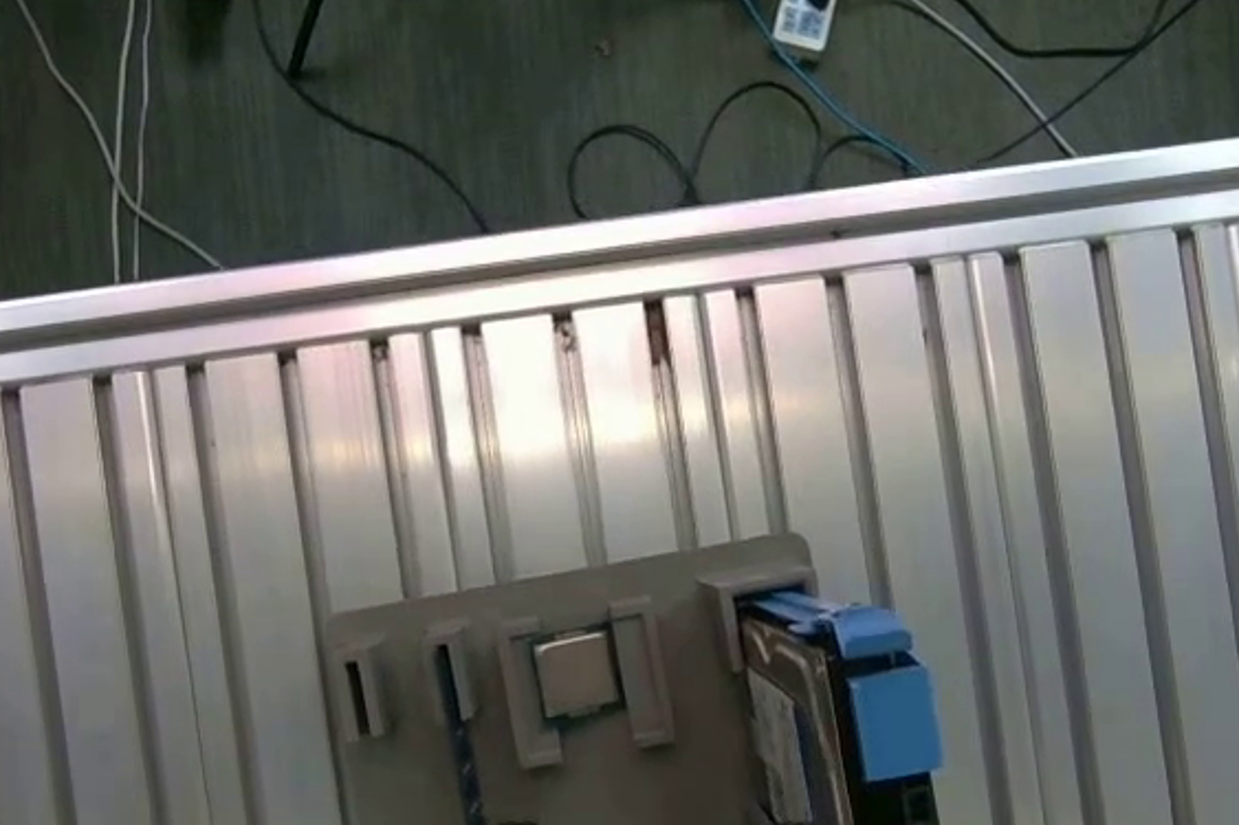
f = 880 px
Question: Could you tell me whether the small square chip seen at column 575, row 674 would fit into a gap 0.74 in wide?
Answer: no

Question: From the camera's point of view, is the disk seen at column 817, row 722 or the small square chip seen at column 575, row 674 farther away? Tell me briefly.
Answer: Probably the small square chip.

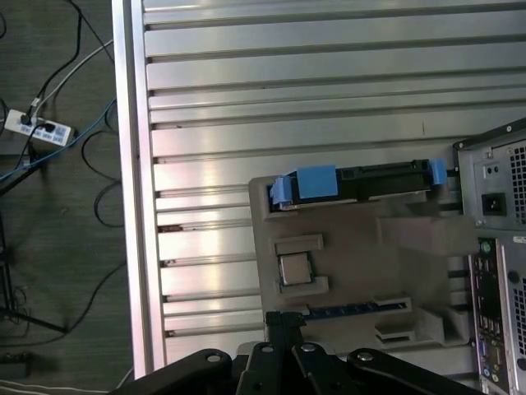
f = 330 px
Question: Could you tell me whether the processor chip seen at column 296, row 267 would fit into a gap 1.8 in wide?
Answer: yes

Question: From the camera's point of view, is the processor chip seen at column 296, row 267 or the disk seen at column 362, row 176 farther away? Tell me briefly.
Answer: Probably the processor chip.

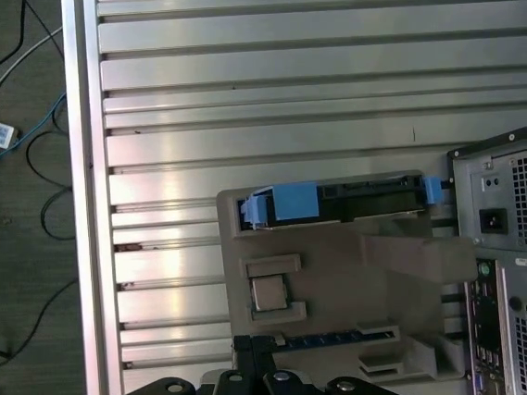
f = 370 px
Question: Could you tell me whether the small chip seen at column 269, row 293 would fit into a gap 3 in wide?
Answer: yes

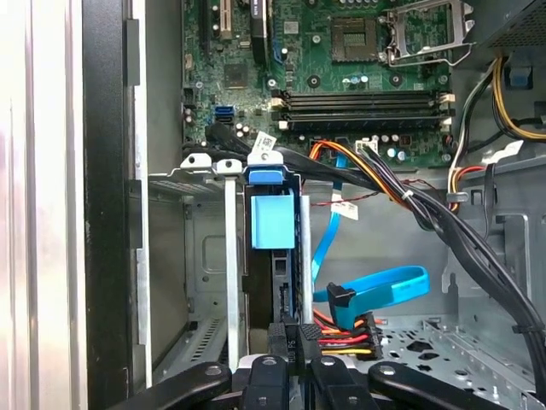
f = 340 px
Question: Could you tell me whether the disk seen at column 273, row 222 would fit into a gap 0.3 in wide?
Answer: no

